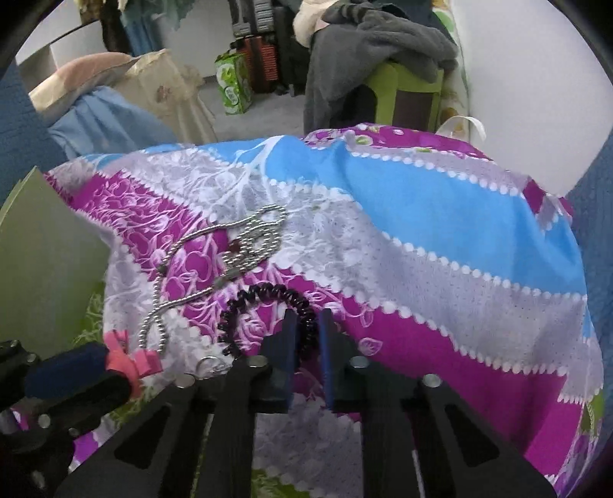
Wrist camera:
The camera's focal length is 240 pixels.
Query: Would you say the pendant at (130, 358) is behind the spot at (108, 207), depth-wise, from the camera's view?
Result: No
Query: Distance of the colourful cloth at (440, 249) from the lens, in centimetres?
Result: 13.4cm
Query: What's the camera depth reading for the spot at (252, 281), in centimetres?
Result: 13.8cm
